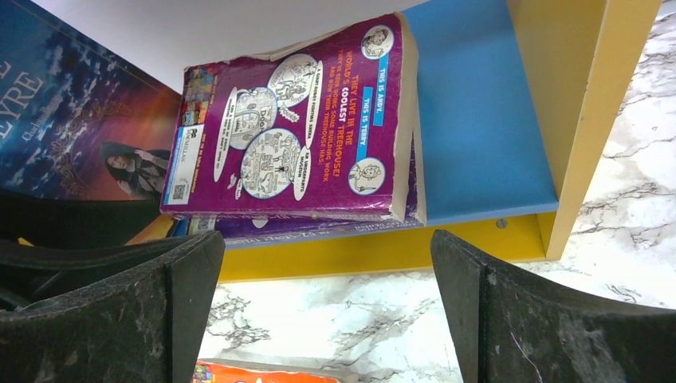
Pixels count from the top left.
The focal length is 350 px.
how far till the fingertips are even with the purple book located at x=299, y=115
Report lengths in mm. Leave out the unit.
111
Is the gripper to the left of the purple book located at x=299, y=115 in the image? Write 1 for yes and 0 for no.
0
